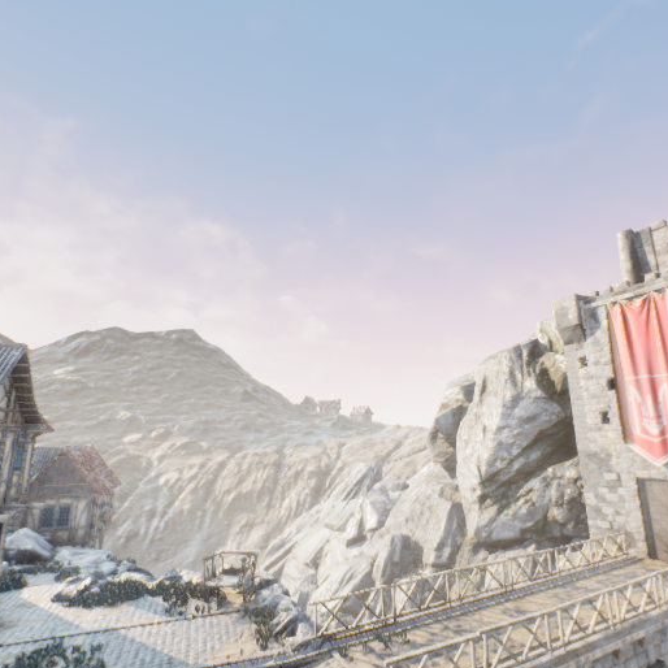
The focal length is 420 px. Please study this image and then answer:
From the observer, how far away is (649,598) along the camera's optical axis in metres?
14.3

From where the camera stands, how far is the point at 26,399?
56.5 ft

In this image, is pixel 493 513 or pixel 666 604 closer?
pixel 666 604

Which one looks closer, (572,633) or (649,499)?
(572,633)

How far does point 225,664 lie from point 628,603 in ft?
43.5

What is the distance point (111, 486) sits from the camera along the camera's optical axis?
101 ft

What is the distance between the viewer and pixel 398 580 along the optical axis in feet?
104

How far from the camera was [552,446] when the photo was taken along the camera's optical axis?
2732 cm

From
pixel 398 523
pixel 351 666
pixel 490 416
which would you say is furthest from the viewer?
pixel 398 523

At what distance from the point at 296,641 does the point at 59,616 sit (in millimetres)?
9766

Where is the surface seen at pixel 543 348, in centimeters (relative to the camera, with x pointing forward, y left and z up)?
(3114, -1608, -124)

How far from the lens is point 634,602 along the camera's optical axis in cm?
1523

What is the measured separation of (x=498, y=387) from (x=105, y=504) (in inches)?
1196

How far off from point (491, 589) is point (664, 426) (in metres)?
12.5

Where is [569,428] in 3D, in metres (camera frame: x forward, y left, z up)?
(26.91, -15.71, -6.35)

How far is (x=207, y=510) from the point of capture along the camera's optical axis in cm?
5648

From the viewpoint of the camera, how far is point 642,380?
21415 mm

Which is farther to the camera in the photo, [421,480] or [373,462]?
[373,462]

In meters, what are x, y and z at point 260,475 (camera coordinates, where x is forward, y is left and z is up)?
(64.02, 11.19, -21.91)

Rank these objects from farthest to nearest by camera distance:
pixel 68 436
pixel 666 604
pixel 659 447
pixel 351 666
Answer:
pixel 68 436 → pixel 659 447 → pixel 666 604 → pixel 351 666

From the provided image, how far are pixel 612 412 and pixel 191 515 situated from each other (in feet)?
165

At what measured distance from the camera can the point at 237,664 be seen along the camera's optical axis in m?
11.9

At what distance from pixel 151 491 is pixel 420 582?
42.8 metres
